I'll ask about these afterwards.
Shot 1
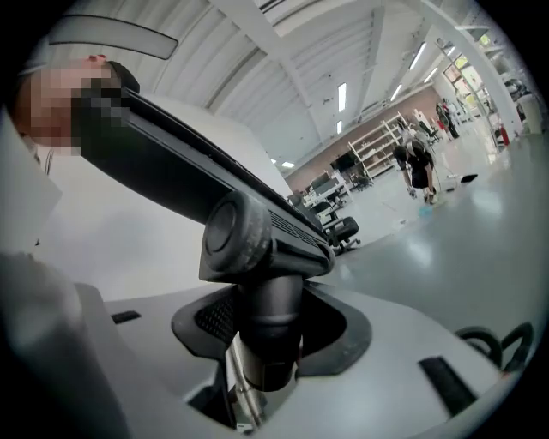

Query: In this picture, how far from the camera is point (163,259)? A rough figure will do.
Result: 0.5m.
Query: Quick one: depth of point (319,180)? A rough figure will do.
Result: 3.9m.
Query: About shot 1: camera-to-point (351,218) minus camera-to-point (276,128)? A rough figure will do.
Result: -1.4m.
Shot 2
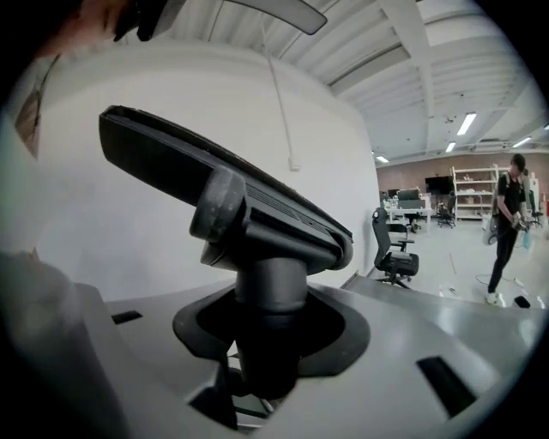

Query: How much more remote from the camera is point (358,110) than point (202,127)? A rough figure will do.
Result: 1.2m.
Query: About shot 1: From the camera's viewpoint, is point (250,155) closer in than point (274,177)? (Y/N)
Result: Y.
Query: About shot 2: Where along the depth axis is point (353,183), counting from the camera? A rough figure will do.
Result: 1.4m.
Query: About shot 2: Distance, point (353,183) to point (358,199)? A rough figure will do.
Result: 0.2m.
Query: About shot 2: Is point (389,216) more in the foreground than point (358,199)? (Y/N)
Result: N.
